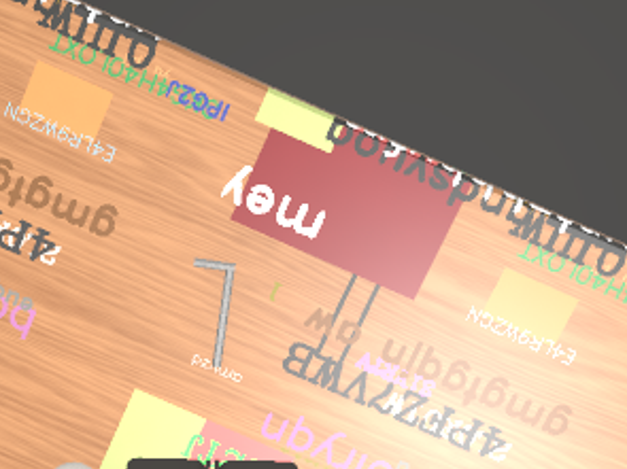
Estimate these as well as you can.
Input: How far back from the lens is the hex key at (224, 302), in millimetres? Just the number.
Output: 396
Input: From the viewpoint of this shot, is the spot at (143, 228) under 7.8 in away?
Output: No.
